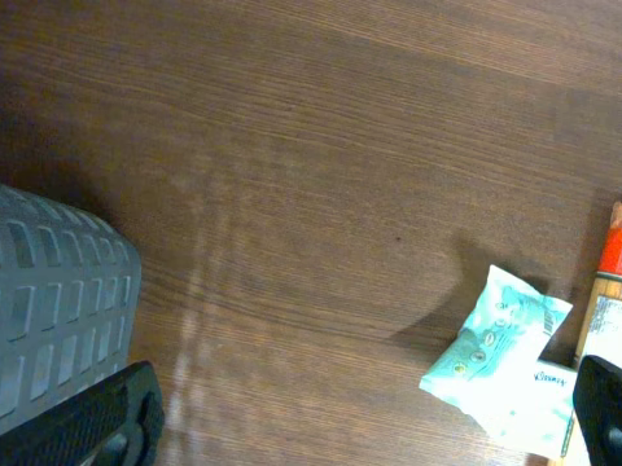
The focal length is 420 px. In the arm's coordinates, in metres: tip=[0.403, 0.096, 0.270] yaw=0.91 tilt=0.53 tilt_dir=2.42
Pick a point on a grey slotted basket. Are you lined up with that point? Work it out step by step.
Grey slotted basket: at (48, 269)
Where the gripper would land: (358, 294)
Gap right in the picture: about -0.168 m
Gap up in the picture: about 0.022 m
Picture right, in the arm's axes = (cos(yaw), sin(yaw)) = (cos(0.91), sin(0.91)) = (0.614, 0.790)
Picture up, in the arm's axes = (-sin(yaw), cos(yaw)) = (-0.790, 0.614)
Move = gap right * picture right + gap up * picture up = -0.168 * (0.614, 0.790) + 0.022 * (-0.790, 0.614) = (-0.121, -0.119) m
Target = tip + move = (0.403, 0.096) + (-0.121, -0.119) = (0.282, -0.023) m
Length of the move = sqrt((-0.121)^2 + (-0.119)^2) = 0.170 m
Lined up (within 0.02 m)? 0.170 >= 0.02, so no
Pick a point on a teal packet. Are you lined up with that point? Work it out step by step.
Teal packet: at (480, 374)
Where the gripper would land: (358, 294)
Gap right in the picture: about 0.099 m
Gap up in the picture: about -0.060 m
Picture right, in the arm's axes = (cos(yaw), sin(yaw)) = (cos(0.91), sin(0.91)) = (0.614, 0.790)
Picture up, in the arm's axes = (-sin(yaw), cos(yaw)) = (-0.790, 0.614)
Move = gap right * picture right + gap up * picture up = 0.099 * (0.614, 0.790) + (-0.060) * (-0.790, 0.614) = (0.108, 0.041) m
Target = tip + move = (0.403, 0.096) + (0.108, 0.041) = (0.511, 0.137) m
Length of the move = sqrt(0.108^2 + 0.041^2) = 0.116 m
Lined up (within 0.02 m)? 0.116 >= 0.02, so no
